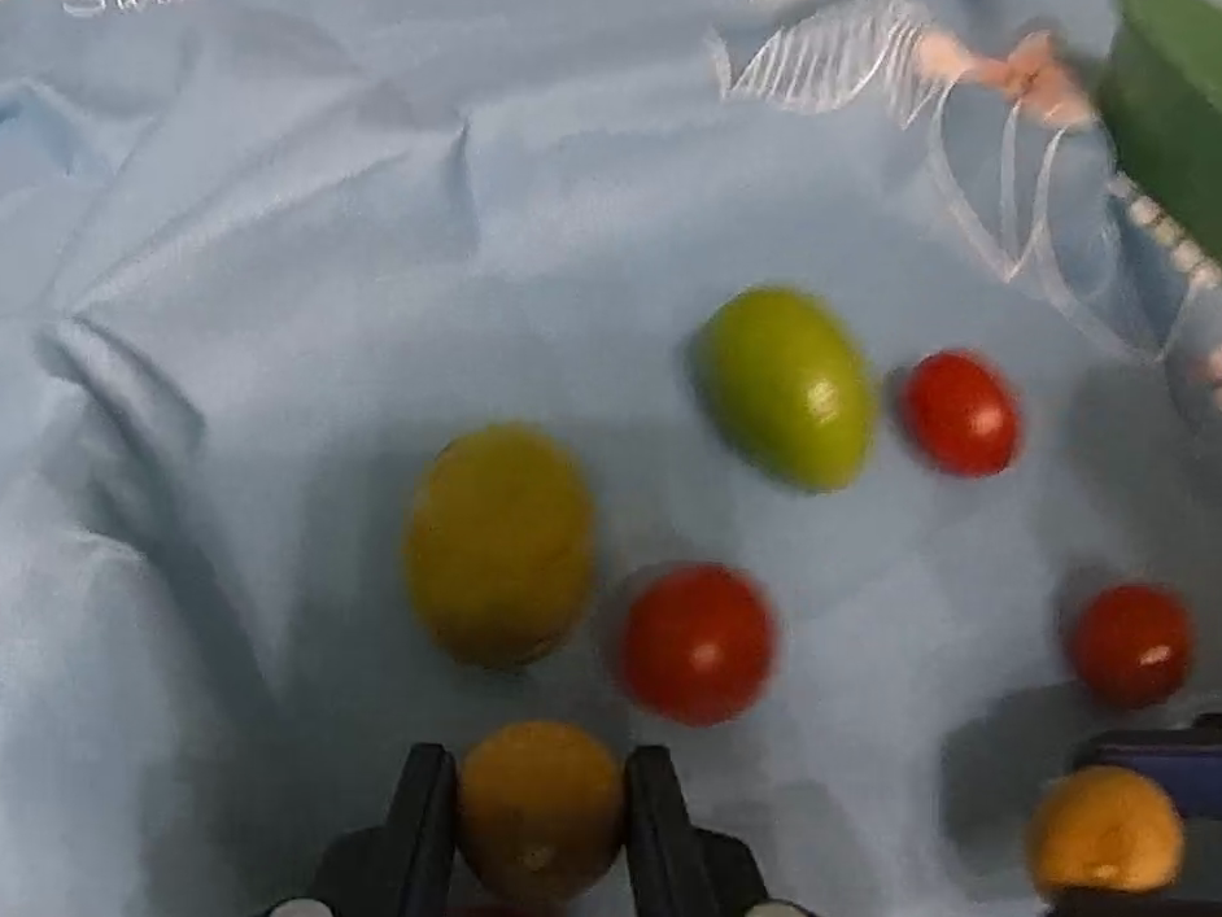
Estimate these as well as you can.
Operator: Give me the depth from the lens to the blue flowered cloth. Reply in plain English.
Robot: Roughly 7.1 inches.
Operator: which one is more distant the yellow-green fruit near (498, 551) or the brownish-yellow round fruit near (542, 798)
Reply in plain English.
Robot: The yellow-green fruit is farther.
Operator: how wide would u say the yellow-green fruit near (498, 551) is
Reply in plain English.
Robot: I'd put it at 1.2 inches.
